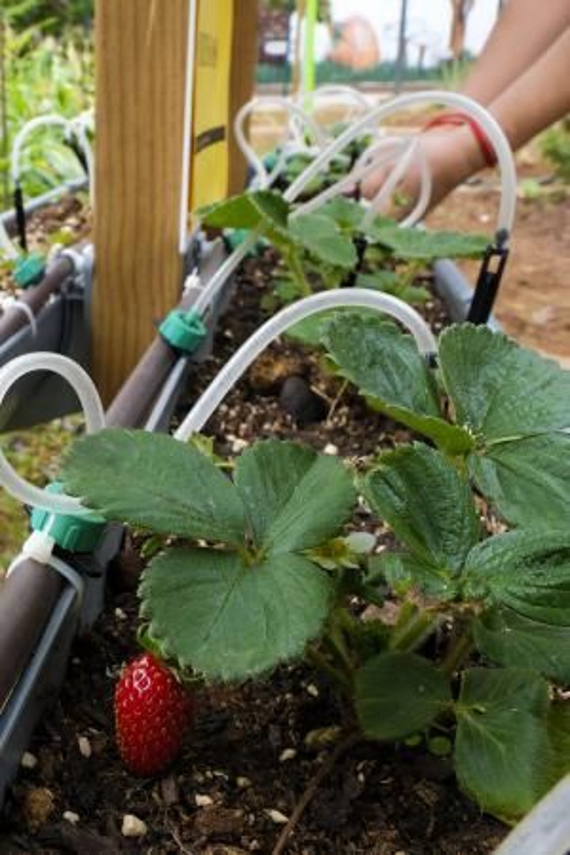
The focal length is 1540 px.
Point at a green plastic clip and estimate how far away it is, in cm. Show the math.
Position in the image: (69, 527)
Edges: (33, 510), (97, 542)
Span in the image = sqrt((97 - 33)**2 + (542 - 510)**2) = 72 px
Physical span ~ 2.8 cm
Distance = focal length * physical span / span in the image = 1540 * 2.8 / 72 = 59.9 cm
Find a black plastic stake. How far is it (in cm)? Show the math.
Position in the image: (489, 280)
Edges: (475, 322), (502, 234)
Span in the image = sqrt((502 - 475)**2 + (322 - 234)**2) = 92 px
Physical span ~ 5.0 cm
Distance = focal length * physical span / span in the image = 1540 * 5.0 / 92 = 83.7 cm
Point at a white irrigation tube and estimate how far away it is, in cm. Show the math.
Position in the image: (360, 132)
Edges: (196, 303), (496, 124)
Span in the image = sqrt((496 - 196)**2 + (303 - 124)**2) = 349 px
Physical span ~ 18.7 cm
Distance = focal length * physical span / span in the image = 1540 * 18.7 / 349 = 82.5 cm
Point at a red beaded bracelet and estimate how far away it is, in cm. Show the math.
Position in the image: (474, 130)
Edges: (441, 114), (494, 152)
Span in the image = sqrt((494 - 441)**2 + (152 - 114)**2) = 65 px
Physical span ~ 4.8 cm
Distance = focal length * physical span / span in the image = 1540 * 4.8 / 65 = 113.7 cm
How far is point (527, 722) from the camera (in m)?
0.548
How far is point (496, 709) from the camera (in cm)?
55.5
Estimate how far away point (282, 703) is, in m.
0.627
